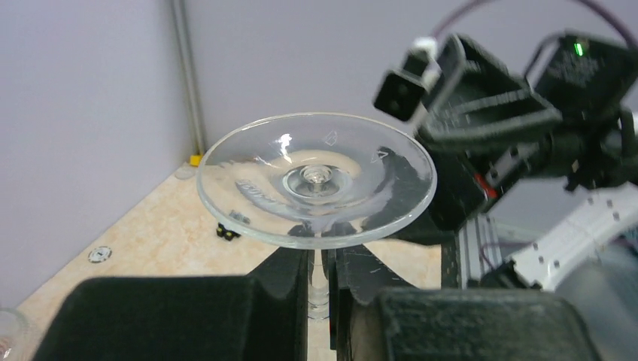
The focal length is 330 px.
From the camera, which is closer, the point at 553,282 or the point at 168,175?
the point at 553,282

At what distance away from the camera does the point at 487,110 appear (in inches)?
7.26

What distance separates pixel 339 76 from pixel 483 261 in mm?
512

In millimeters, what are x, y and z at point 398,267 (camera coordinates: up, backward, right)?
(-181, -677, 154)

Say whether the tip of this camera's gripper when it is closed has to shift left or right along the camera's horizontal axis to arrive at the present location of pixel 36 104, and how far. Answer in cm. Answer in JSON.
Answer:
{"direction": "left", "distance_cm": 45.4}

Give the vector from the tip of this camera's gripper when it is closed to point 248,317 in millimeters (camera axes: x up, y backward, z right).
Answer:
(3, 111, -9)

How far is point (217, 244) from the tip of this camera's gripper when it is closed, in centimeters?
59.6

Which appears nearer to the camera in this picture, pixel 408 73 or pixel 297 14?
pixel 408 73

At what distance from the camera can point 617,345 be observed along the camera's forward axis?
0.578 m

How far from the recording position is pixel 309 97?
0.769m

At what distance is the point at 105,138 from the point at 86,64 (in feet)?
0.473

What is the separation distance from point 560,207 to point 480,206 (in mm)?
686

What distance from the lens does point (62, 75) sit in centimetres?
53.4

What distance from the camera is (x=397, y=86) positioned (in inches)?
11.66

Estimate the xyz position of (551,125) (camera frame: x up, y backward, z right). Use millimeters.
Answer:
(30, -176, 124)

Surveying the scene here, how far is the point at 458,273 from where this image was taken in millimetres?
678

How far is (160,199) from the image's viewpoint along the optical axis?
78.3 centimetres

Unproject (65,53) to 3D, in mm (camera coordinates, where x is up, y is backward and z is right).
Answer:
(210, -532, -428)

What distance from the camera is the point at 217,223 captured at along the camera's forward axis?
2.408ft

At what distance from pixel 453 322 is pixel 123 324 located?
32mm

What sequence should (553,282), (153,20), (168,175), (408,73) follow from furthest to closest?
(168,175)
(153,20)
(553,282)
(408,73)

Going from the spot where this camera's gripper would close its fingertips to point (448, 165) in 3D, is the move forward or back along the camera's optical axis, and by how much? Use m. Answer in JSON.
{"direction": "forward", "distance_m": 0.098}

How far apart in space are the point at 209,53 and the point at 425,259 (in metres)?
0.690

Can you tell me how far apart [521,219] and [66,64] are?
99.3 cm

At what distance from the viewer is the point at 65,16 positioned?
517 mm

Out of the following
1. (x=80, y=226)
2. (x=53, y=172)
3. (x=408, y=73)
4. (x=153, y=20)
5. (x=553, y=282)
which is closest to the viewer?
(x=408, y=73)
